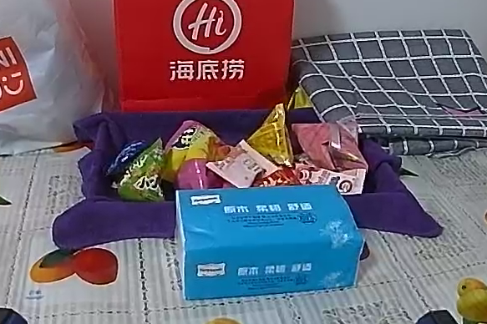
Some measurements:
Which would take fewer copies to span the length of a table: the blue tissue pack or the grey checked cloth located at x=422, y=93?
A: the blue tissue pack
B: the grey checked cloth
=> B: the grey checked cloth
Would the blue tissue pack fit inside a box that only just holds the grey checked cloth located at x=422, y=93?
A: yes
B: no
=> A: yes
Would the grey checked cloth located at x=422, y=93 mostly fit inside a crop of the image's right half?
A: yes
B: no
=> A: yes
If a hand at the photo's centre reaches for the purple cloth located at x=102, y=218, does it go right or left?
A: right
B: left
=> B: left
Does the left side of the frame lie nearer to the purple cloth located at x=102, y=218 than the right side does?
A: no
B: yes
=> B: yes
